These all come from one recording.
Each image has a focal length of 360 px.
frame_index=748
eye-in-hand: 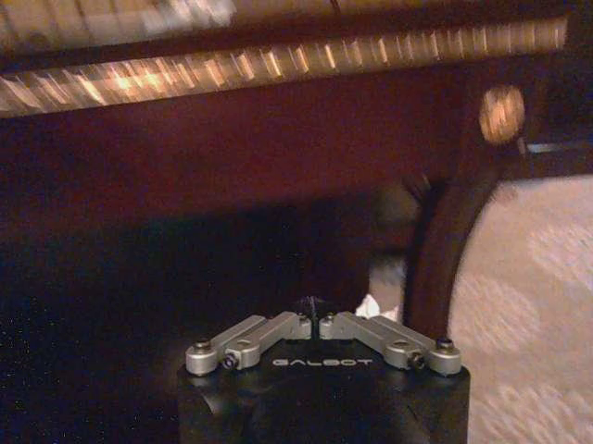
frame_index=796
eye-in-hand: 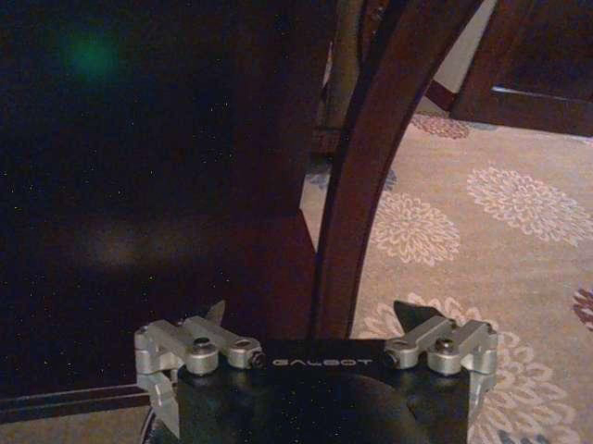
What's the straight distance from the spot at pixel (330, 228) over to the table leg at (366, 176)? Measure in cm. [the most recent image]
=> 9.2 centimeters.
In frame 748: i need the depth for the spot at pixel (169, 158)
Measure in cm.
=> 30.0 centimeters.
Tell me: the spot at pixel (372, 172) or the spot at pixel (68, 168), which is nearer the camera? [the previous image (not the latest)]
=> The spot at pixel (68, 168).
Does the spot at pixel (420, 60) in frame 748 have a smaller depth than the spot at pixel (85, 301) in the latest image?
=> Yep.
